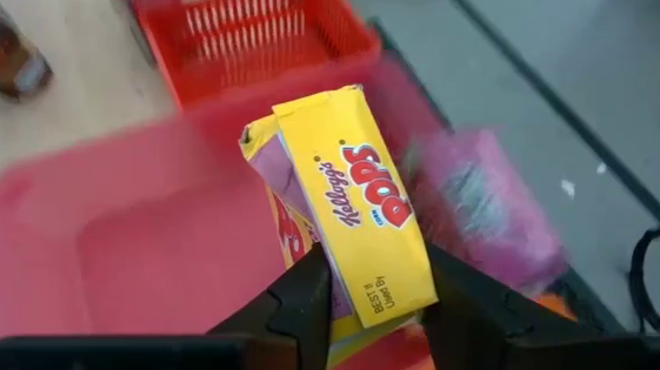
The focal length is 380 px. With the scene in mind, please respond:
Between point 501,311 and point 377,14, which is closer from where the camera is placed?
point 501,311

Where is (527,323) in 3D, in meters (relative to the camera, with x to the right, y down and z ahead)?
(0.032, 0.022, 0.060)

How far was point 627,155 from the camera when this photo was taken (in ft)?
4.570

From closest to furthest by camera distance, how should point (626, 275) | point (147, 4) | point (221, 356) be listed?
1. point (221, 356)
2. point (147, 4)
3. point (626, 275)

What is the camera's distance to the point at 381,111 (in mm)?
295

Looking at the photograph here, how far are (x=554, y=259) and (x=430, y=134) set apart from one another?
0.130 m

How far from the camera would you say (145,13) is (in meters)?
0.284

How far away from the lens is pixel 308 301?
2.72 inches

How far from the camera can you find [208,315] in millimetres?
243

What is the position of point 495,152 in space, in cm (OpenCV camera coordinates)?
(6.9, -1.4, 15.8)

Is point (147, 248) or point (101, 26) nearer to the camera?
point (147, 248)

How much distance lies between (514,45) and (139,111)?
1.726m

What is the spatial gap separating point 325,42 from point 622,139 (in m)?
1.557

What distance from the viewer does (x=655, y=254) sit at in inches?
46.44

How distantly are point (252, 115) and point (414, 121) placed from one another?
0.367ft

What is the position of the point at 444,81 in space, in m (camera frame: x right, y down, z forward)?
(0.455, -0.412, 1.517)

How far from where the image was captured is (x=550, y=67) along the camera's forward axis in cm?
159.2

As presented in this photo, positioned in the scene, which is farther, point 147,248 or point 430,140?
point 147,248

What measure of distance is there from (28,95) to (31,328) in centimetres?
21.4

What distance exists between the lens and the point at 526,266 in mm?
138

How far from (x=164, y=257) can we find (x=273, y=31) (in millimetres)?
219

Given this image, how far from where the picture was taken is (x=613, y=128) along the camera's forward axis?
4.759 ft

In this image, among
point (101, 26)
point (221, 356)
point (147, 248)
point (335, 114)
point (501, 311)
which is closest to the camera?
point (221, 356)
